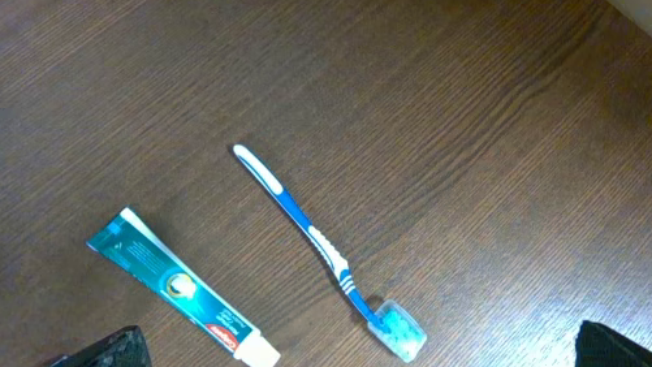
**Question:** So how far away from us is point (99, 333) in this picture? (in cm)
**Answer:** 28.0 cm

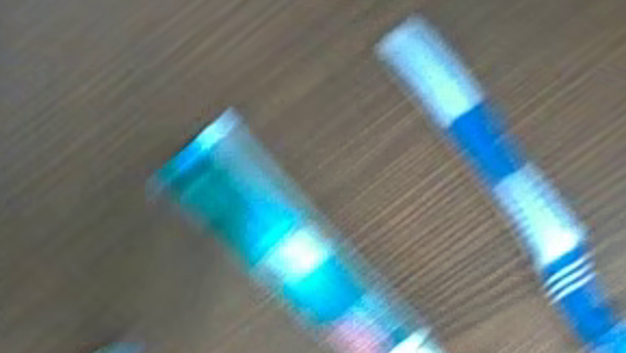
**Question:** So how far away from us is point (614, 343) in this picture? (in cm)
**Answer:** 25.8 cm

